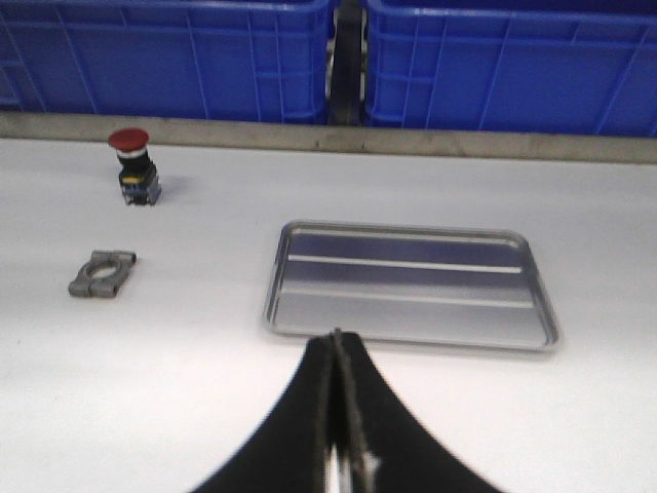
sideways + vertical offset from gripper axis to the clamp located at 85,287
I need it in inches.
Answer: Left 7.9 in and down 4.5 in.
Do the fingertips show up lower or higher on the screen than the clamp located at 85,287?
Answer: Lower.
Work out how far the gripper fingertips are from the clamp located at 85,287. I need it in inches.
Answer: Roughly 14.3 in.
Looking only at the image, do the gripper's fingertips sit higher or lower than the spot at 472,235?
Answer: Lower.
